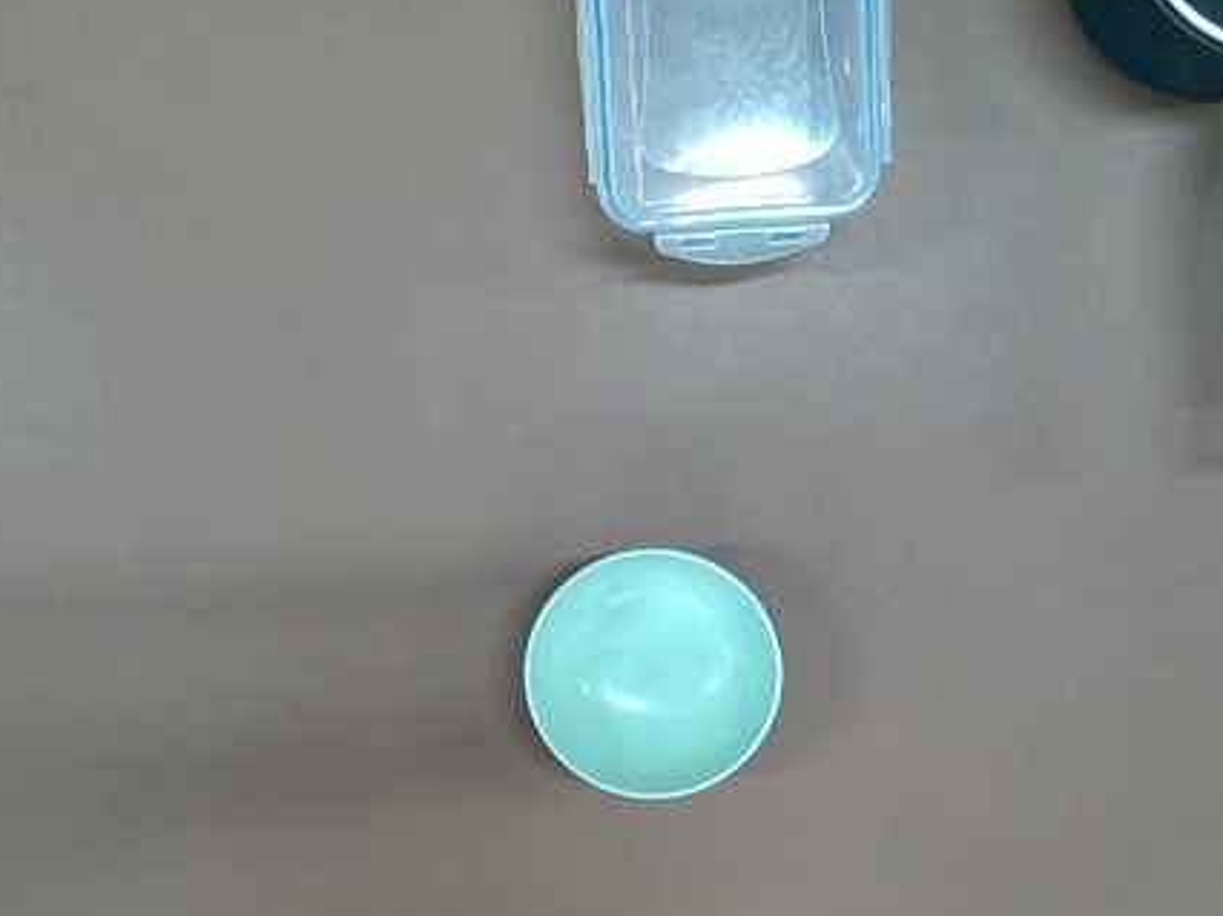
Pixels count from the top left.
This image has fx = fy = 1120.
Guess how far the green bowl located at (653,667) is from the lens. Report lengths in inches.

I'd say 23.9 in.

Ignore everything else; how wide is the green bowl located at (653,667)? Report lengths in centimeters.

Somewhere near 13.6 cm.

